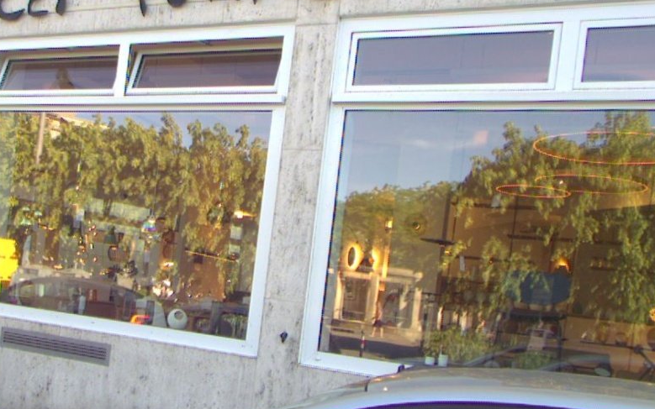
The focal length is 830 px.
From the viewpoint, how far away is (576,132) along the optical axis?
7009mm

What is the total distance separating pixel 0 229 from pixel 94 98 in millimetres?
1843

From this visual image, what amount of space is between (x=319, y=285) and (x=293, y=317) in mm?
309

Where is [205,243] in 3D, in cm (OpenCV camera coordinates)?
(-182, 56, 1233)

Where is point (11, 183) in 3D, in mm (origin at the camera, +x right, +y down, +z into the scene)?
(-3247, -243, 8219)

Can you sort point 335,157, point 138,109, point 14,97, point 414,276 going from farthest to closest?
point 414,276 > point 14,97 > point 138,109 > point 335,157

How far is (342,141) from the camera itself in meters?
6.60

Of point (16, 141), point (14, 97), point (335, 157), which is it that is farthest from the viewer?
point (16, 141)

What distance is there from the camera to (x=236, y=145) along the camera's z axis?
11761mm

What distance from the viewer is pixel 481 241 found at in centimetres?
1994

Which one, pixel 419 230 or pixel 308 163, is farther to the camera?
pixel 419 230

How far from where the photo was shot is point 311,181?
6592 mm

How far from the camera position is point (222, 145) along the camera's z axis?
40.6ft

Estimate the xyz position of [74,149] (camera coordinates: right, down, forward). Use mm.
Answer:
(-5275, -1168, 16945)

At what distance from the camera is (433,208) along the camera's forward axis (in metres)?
11.8

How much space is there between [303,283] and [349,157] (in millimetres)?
1103

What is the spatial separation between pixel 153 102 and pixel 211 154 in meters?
5.36

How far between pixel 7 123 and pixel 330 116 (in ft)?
11.7

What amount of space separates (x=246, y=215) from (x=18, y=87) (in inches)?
655

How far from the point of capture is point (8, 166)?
8.17 m

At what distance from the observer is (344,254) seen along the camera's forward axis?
7.18m

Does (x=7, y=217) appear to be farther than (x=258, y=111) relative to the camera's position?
Yes
